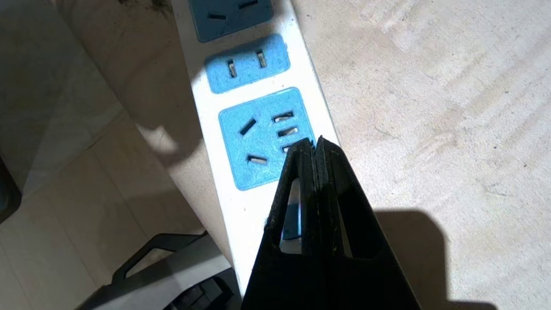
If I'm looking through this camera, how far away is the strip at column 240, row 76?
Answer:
Around 13.3 centimetres.
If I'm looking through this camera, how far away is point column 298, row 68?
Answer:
Around 12.9 centimetres.
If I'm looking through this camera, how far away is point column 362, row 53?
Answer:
Around 13.4 centimetres.
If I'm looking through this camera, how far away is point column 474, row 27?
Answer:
Around 11.8 centimetres.
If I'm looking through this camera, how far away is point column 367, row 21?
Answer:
Around 12.8 centimetres.
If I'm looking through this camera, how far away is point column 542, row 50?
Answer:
Around 11.9 centimetres.
